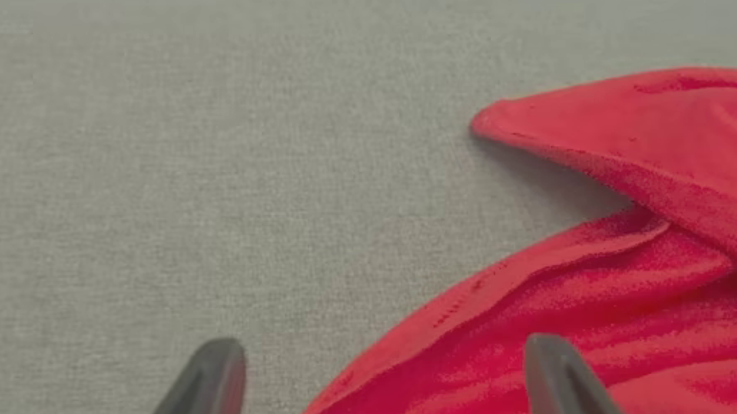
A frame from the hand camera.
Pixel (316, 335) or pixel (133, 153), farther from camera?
pixel (133, 153)
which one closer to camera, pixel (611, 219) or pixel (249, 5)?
pixel (611, 219)
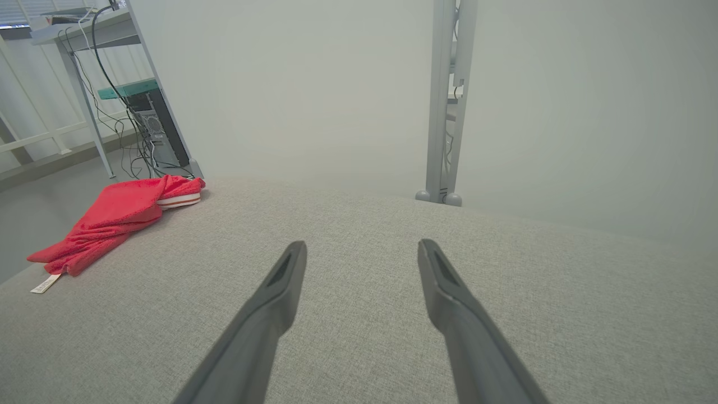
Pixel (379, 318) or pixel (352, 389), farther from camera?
pixel (379, 318)
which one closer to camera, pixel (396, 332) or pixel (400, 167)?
pixel (396, 332)
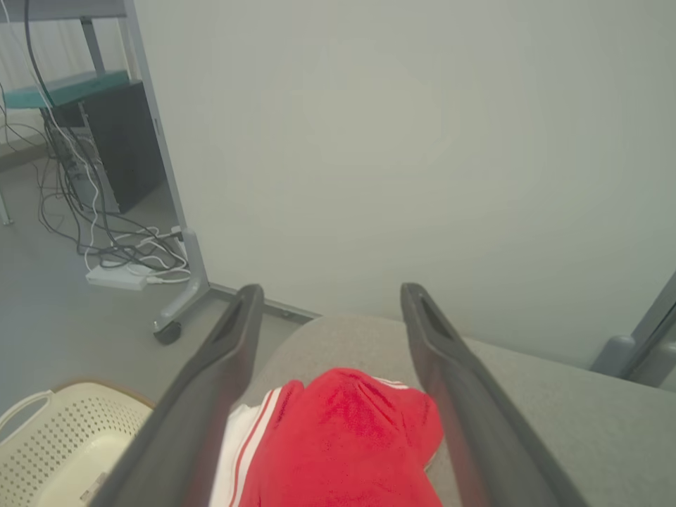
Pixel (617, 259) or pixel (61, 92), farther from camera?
pixel (61, 92)
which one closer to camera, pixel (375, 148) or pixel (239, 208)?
pixel (375, 148)
